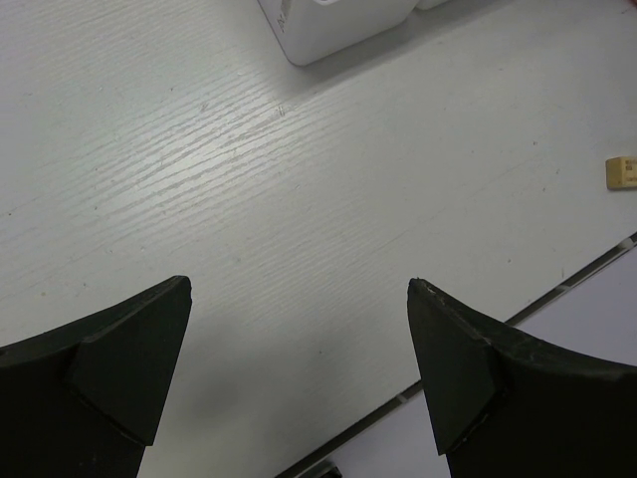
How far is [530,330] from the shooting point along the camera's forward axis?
11.11 inches

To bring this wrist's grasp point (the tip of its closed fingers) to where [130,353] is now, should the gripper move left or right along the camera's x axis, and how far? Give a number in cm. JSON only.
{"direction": "left", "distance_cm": 4.2}

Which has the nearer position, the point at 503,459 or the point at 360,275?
the point at 503,459

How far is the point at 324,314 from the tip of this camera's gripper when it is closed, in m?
0.110

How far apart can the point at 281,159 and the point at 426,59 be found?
126 mm

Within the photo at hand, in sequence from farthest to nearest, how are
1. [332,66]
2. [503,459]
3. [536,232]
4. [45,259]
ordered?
1. [536,232]
2. [332,66]
3. [45,259]
4. [503,459]

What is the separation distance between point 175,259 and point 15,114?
0.122m

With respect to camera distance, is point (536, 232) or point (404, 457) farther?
point (536, 232)

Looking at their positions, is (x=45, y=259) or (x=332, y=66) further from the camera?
(x=332, y=66)

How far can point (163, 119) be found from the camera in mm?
237

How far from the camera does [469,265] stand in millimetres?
275

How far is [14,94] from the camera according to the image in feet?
0.727

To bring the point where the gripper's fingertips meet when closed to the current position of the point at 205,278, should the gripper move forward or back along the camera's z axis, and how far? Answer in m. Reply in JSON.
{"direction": "forward", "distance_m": 0.091}

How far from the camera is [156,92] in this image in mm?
236

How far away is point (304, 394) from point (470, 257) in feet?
0.485

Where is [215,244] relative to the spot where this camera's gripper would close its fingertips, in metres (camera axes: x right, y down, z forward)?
(-0.054, -0.016, 0.092)

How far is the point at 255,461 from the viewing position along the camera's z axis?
0.246 metres

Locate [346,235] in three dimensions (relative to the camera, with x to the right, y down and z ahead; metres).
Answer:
(0.024, -0.005, 0.258)

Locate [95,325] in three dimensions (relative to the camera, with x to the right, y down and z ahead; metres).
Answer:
(-0.053, 0.020, 0.095)

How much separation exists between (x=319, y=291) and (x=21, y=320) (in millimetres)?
175

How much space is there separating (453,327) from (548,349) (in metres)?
0.023

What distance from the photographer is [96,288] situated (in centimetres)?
22.9

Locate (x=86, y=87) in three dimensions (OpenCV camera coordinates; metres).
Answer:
(-0.133, -0.092, 0.228)

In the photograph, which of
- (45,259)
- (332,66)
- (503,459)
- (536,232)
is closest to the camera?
(503,459)

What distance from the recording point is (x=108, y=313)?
0.338ft

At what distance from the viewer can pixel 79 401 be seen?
0.080 m

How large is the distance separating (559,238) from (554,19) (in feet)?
0.539
